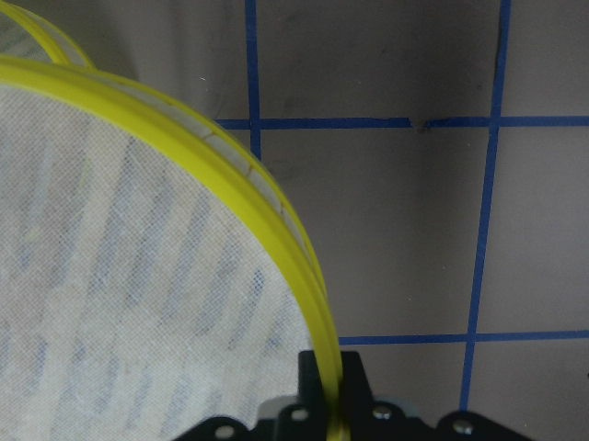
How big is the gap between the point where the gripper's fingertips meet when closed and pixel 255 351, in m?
0.04

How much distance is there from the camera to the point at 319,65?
15.85 inches

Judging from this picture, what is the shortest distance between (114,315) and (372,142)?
300mm

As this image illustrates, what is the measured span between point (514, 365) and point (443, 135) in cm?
28.3

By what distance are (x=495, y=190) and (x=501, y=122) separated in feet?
0.23

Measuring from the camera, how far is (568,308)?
1.557 feet

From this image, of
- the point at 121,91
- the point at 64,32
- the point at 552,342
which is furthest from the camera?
the point at 552,342

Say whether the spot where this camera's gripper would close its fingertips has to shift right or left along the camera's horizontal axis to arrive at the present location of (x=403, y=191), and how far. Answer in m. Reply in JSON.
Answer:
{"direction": "right", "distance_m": 0.095}

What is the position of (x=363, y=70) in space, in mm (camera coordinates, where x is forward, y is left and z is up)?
(405, -60, 141)

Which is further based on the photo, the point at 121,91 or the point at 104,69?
the point at 104,69

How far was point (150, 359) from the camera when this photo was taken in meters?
0.20

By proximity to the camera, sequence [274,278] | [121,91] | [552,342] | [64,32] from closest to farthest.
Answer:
[121,91], [274,278], [64,32], [552,342]

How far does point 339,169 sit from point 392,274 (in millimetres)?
129

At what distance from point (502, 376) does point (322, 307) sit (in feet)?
1.46

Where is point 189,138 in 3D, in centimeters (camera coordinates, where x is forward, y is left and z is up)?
(12.9, 3.4, 2.4)

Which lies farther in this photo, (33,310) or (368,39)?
(368,39)

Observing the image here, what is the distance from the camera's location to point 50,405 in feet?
0.66

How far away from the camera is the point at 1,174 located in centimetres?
17.4

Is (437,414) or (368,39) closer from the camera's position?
(368,39)

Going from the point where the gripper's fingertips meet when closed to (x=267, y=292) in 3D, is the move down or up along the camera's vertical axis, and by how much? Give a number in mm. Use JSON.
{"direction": "up", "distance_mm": 28}

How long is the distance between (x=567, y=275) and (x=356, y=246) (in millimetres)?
236

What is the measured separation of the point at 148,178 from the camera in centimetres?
17.5

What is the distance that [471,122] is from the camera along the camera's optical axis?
0.42 meters

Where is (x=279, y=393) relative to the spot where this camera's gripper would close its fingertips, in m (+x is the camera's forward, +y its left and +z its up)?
(0.025, 0.020, -0.017)

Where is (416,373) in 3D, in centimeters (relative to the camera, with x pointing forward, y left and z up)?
(49.0, -13.4, -18.0)

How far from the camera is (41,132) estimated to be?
16.9 cm

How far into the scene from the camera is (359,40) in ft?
1.31
